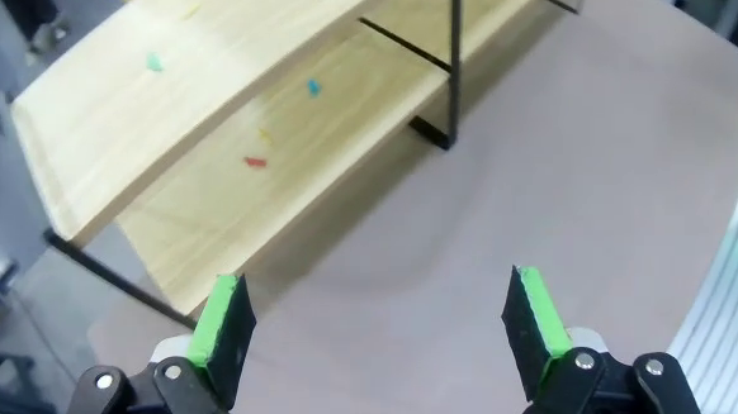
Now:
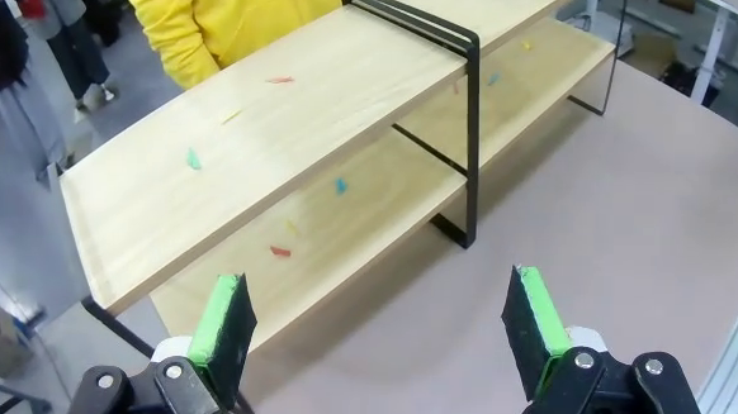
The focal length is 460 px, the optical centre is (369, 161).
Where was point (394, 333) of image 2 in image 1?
[379, 242]
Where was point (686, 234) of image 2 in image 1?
[670, 134]
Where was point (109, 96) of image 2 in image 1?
[60, 34]
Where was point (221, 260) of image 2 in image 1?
[192, 176]
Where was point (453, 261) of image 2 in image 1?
[434, 164]
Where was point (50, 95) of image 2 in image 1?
[0, 43]
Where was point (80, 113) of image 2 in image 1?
[32, 56]
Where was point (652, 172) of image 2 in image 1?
[631, 71]
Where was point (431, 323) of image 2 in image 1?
[417, 229]
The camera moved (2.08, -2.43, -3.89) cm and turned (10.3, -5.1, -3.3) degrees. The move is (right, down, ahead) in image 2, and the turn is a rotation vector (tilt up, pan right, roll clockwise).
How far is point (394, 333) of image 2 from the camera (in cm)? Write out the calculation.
Same point in image 1: (379, 242)
Lens distortion: too large to triangulate
Depth ≈ 60.8 cm
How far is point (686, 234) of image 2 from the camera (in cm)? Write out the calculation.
Same point in image 1: (670, 134)
Lens distortion: too large to triangulate
Depth ≈ 62.2 cm
